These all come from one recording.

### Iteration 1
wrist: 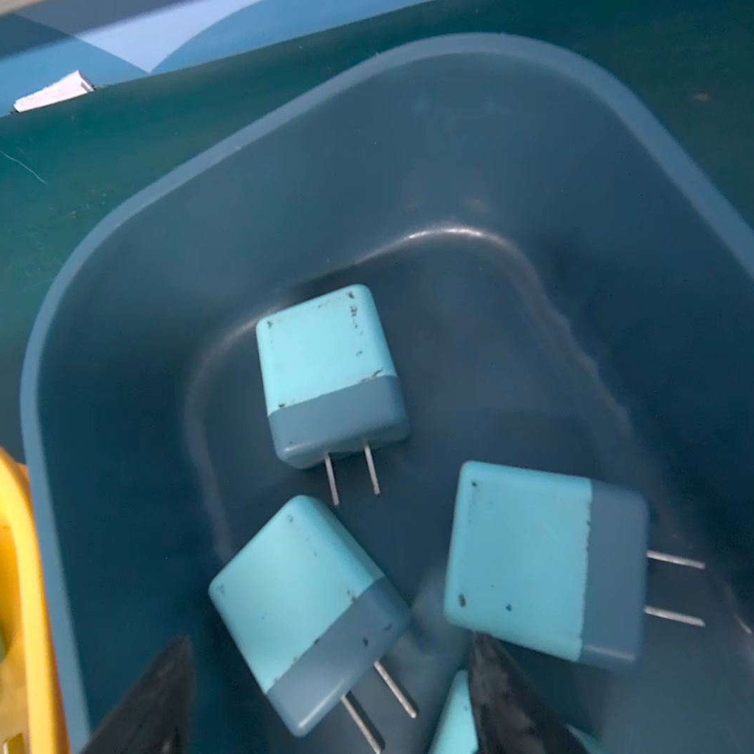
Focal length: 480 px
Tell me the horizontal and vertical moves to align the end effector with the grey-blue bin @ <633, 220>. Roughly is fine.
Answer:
0.07 meters to the right, then 0.07 meters up

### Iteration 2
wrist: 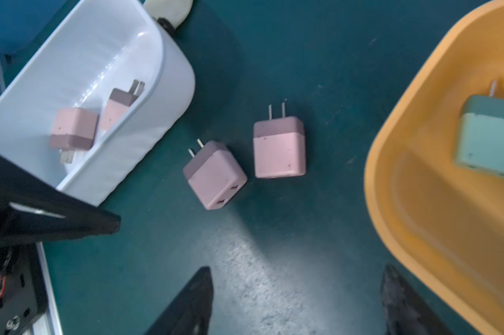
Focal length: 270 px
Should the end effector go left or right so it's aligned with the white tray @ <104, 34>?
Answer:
Left

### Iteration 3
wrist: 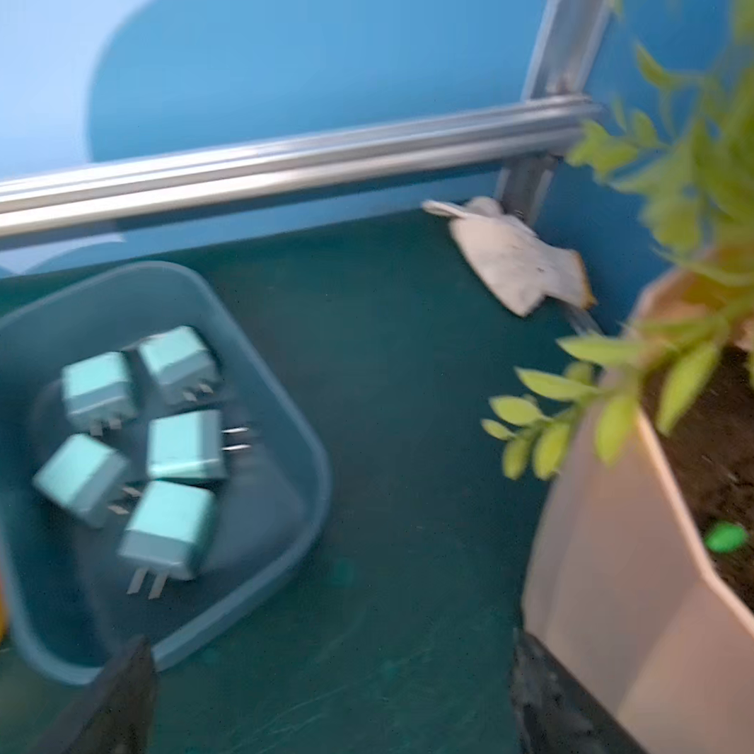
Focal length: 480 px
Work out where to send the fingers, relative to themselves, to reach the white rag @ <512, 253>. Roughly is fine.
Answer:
0.17 meters to the right, then 0.01 meters up, then 0.39 meters forward
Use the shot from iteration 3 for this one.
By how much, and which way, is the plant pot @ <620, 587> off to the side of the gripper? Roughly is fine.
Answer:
0.10 meters to the right
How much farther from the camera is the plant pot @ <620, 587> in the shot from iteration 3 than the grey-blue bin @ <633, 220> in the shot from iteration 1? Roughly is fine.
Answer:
0.05 meters
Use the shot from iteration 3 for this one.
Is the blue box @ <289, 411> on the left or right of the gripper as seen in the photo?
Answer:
Left
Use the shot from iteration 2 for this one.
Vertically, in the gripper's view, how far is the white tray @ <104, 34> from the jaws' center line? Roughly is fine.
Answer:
0.05 meters up
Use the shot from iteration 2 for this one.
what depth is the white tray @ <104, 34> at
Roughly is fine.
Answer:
0.31 meters
